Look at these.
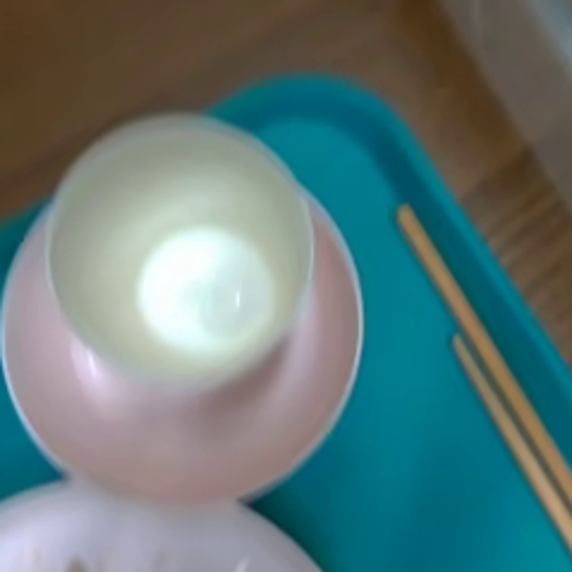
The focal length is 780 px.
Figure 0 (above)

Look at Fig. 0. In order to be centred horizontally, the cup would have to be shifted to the right.
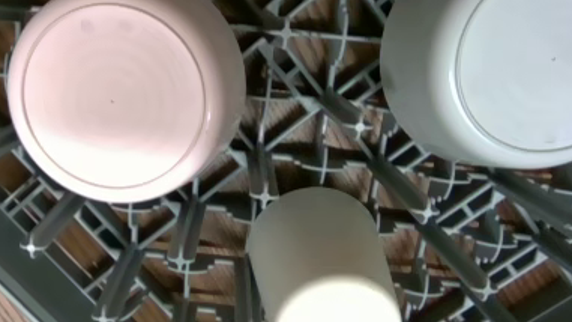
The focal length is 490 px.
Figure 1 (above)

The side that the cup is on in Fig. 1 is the left.
